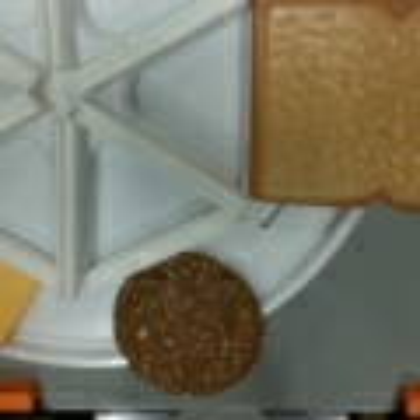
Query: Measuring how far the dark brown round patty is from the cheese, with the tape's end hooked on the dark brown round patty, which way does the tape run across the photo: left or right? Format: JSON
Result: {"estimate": "left"}
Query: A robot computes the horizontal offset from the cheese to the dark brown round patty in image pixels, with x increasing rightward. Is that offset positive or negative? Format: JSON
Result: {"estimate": "positive"}
